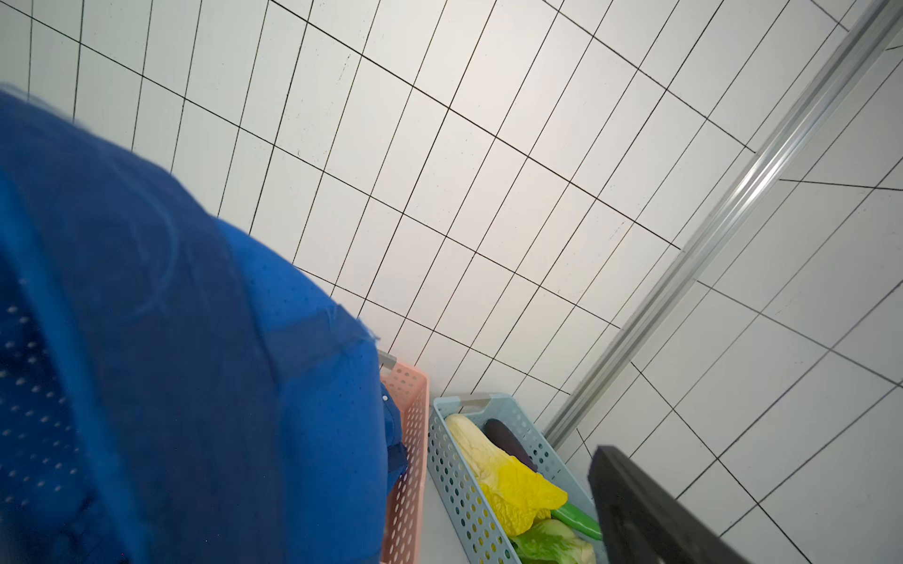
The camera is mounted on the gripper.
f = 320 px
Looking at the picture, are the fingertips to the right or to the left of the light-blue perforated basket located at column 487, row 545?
Left

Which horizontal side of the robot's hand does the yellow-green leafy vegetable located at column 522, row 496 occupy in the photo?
Right

